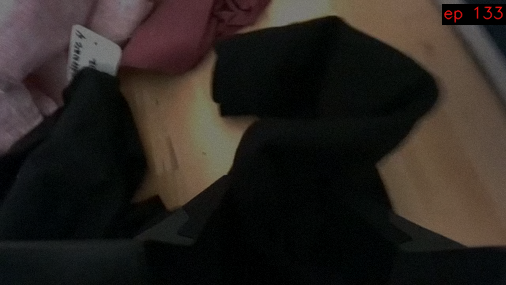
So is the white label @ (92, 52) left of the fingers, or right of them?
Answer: left
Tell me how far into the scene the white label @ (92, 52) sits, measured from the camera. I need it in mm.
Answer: 194
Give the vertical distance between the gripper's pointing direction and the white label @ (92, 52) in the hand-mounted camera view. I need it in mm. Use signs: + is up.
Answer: +53
